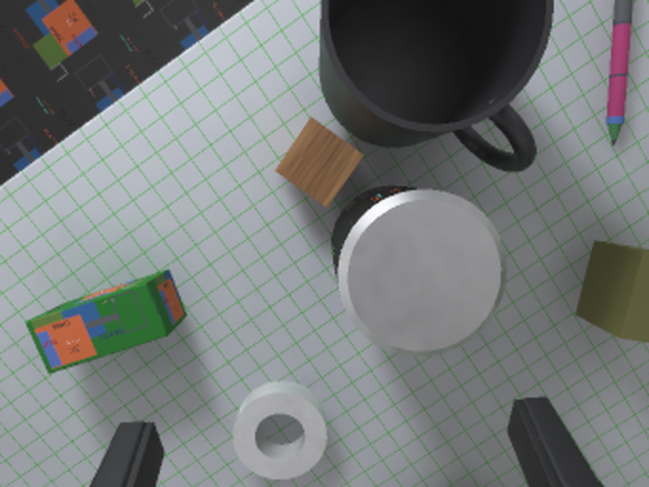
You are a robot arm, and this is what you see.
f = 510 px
Of the two, the mug near [434, 35] and the can near [417, 269], the farther is the mug.
Of the two, the block near [318, 162] and the surface at [37, 99], the farther is the surface at [37, 99].
Of the two, the surface at [162, 25] and the pen near [621, 31], the farther is the surface at [162, 25].
Of the two, the surface at [385, 227] and the surface at [520, 204], the farther is the surface at [520, 204].
Of the two, the surface at [90, 88] and the surface at [463, 69], the farther is the surface at [90, 88].
